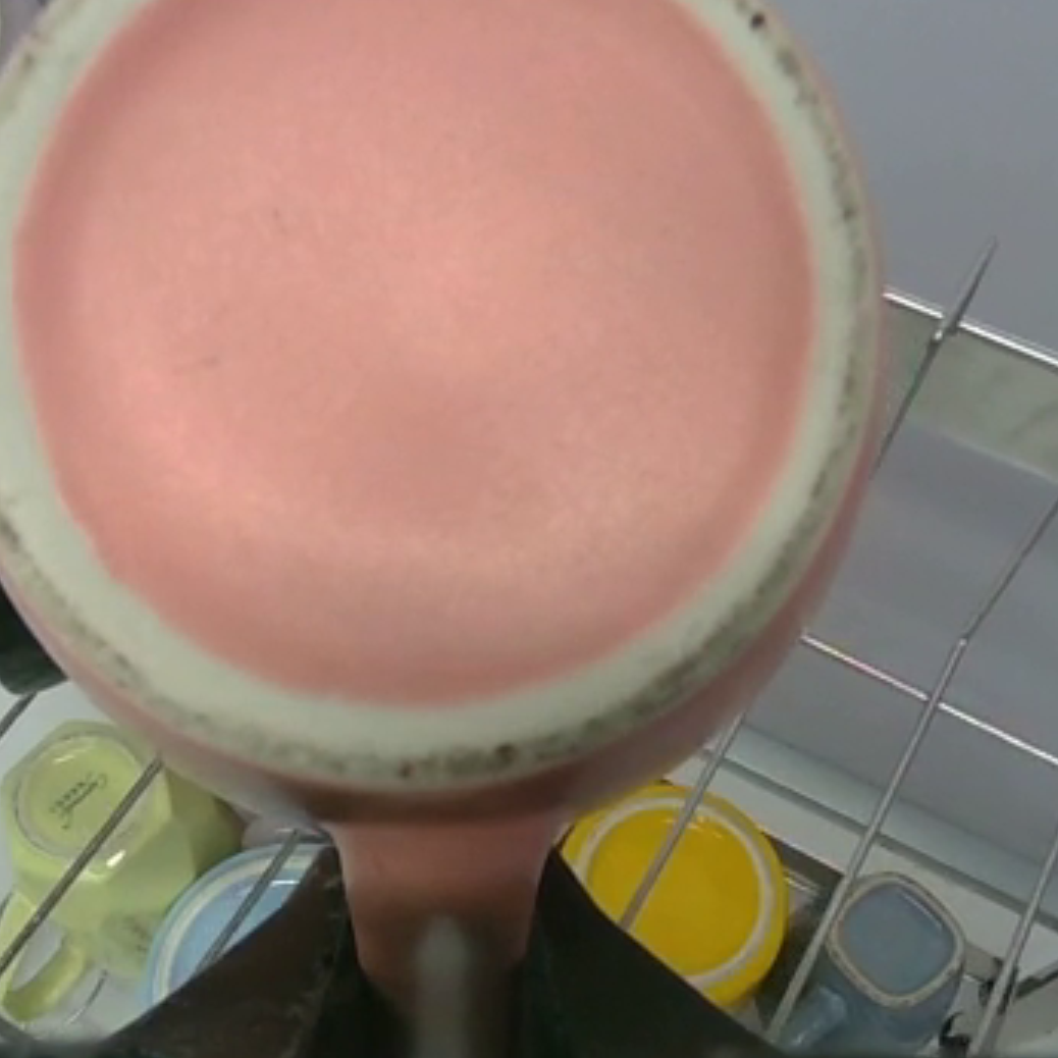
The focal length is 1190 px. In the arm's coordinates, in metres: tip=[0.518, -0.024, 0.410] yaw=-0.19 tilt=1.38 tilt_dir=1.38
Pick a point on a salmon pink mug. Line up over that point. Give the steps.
Salmon pink mug: at (408, 313)
Spot straight below the gripper: (445, 837)
Error right in the picture ~ -0.003 m
Error up in the picture ~ 0.004 m
Picture right, in the arm's axes = (cos(yaw), sin(yaw)) = (cos(-0.19), sin(-0.19)) = (0.982, -0.189)
Picture up, in the arm's axes = (-sin(yaw), cos(yaw)) = (0.189, 0.982)
Move = error right * picture right + error up * picture up = -0.003 * (0.982, -0.189) + 0.004 * (0.189, 0.982) = (-0.002, 0.004) m
Goal = tip + move = (0.518, -0.024) + (-0.002, 0.004) = (0.516, -0.020) m
Length of the move = sqrt((-0.002)**2 + 0.004**2) = 0.004 m
Lined up before moving (within 0.02 m)? 0.004 < 0.02, so yes
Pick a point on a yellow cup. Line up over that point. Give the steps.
Yellow cup: at (68, 787)
Spot straight below the gripper: (445, 837)
Error right in the picture ~ -0.133 m
Error up in the picture ~ 0.112 m
Picture right, in the arm's axes = (cos(yaw), sin(yaw)) = (cos(-0.19), sin(-0.19)) = (0.982, -0.189)
Picture up, in the arm's axes = (-sin(yaw), cos(yaw)) = (0.189, 0.982)
Move = error right * picture right + error up * picture up = -0.133 * (0.982, -0.189) + 0.112 * (0.189, 0.982) = (-0.109, 0.135) m
Goal = tip + move = (0.518, -0.024) + (-0.109, 0.135) = (0.409, 0.111) m
Length of the move = sqrt((-0.109)**2 + 0.135**2) = 0.174 m
Lined up before moving (within 0.02 m)? 0.174 >= 0.02, so no
